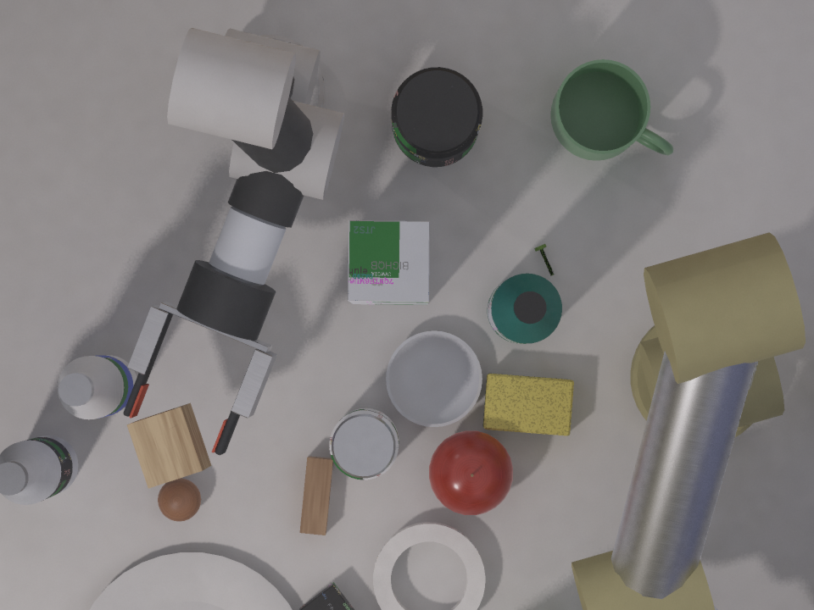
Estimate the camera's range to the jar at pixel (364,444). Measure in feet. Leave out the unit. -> 7.3
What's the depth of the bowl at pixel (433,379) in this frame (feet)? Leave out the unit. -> 7.7
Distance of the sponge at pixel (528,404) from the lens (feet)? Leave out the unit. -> 7.6
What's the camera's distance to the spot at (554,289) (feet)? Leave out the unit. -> 7.2
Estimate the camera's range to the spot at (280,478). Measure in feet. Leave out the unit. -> 7.7
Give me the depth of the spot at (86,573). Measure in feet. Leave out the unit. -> 7.7
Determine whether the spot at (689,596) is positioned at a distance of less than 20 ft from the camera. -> yes
